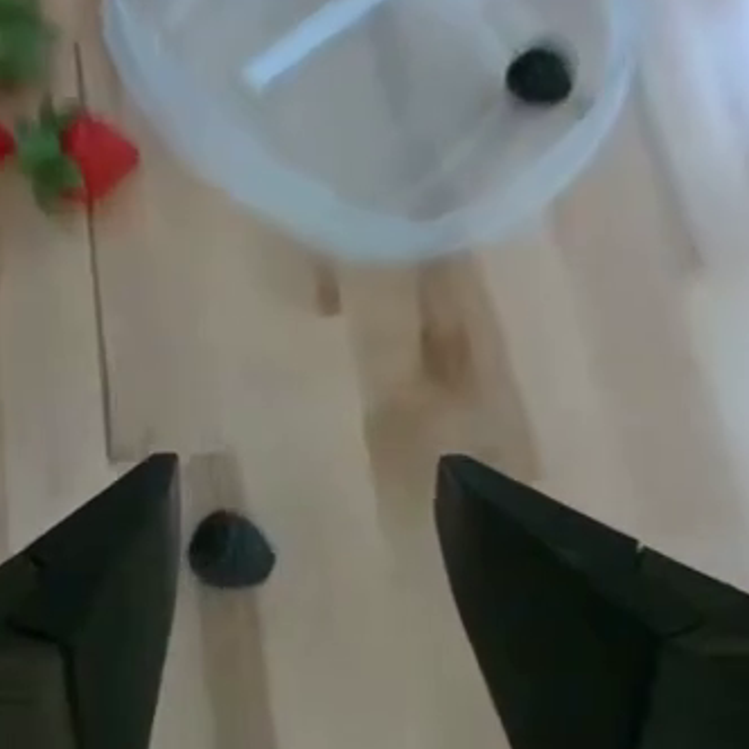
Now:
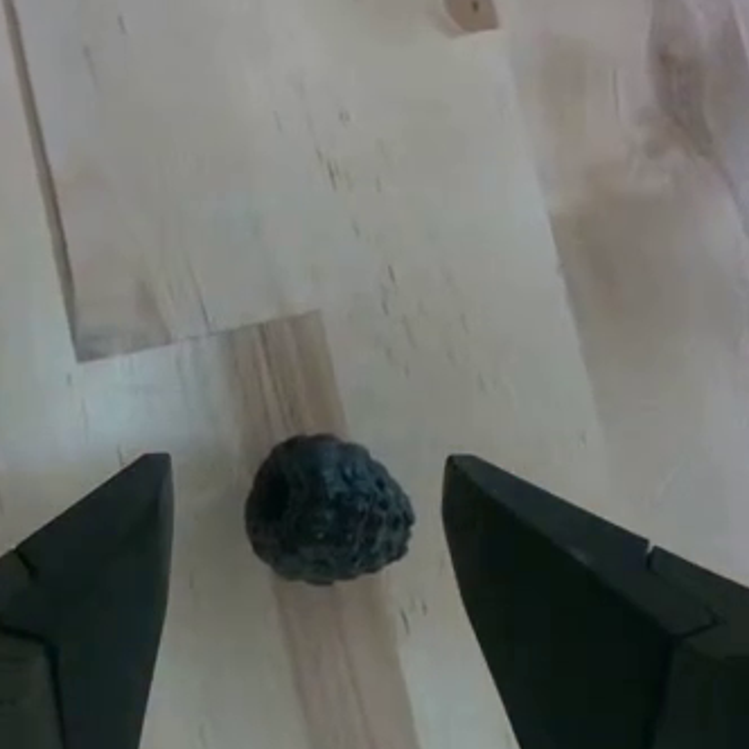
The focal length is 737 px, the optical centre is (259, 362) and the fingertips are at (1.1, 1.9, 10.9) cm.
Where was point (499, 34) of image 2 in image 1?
[343, 318]
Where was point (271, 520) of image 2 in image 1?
[201, 548]
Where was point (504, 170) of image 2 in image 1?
[341, 386]
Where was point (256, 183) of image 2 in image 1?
[213, 381]
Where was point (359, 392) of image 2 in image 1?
[256, 492]
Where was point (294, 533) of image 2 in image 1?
[212, 555]
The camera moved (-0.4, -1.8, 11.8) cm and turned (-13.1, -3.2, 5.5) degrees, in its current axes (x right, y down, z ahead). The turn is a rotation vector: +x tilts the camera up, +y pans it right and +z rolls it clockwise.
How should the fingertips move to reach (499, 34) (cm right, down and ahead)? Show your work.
In image 1: (343, 318)
Lens distortion: small
With the camera's turn undone = (343, 318) rotated by (13.1, 3.2, -5.5) degrees = (376, 132)
Parallax in x = 376 - 499 = -123 px
Pixels from centre = 376 - 259 = 117 px
Depth = (focal length × move right - pixels from centre × move ahead) / parallax = (737 × (-0.4) - 117 × 11.8) / (-123) = (-294.8 - 1380.6) / (-123) = -1675.4 / (-123) = 13.6 cm
Right of the camera = (x - centre x) × depth / focal length = (499 - 259) × 13.6 / 737 = 4.4 cm
Down from the camera = (y - centre y) × depth / focal length = (34 - 362) × 13.6 / 737 = -6.1 cm
From the fingertips = (right, down, depth) - fingertips = (4.4, -6.1, 13.6) - (1.1, 1.9, 10.9) = (3.3, -8.0, 2.7) cm
Between the fingers? no
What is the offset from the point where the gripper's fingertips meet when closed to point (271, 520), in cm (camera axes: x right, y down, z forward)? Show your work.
In image 1: (201, 548)
Lens distortion: small
With the camera's turn undone = (201, 548) rotated by (13.1, 3.2, -5.5) degrees = (253, 378)
Parallax in y = 378 - 520 = -142 px
Pixels from centre = 378 - 362 = 16 px
Depth = (focal length × move down - pixels from centre × move ahead) / parallax = (737 × (-1.8) - 16 × 11.8) / (-142) = (-1326.6 - 188.8) / (-142) = -1515.4 / (-142) = 10.7 cm
Right of the camera = (x - centre x) × depth / focal length = (271 - 259) × 10.7 / 737 = 0.2 cm
Down from the camera = (y - centre y) × depth / focal length = (520 - 362) × 10.7 / 737 = 2.3 cm
From the fingertips = (right, down, depth) - fingertips = (0.2, 2.3, 10.7) - (1.1, 1.9, 10.9) = (-0.9, 0.4, -0.2) cm
Between the fingers? yes
